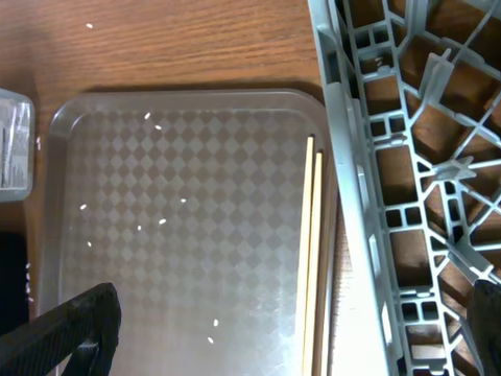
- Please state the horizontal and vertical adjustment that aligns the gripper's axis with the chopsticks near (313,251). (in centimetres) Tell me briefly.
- It's 1.3 cm right and 8.9 cm down.
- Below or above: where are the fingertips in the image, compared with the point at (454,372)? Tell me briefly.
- In the image, the fingertips are above the point at (454,372).
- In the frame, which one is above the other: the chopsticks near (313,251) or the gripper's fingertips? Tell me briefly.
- In the frame, the chopsticks near (313,251) is above the gripper's fingertips.
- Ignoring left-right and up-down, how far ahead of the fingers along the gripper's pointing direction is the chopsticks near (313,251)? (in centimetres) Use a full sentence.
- The axial distance from the jaws to the chopsticks near (313,251) is 15.5 cm.
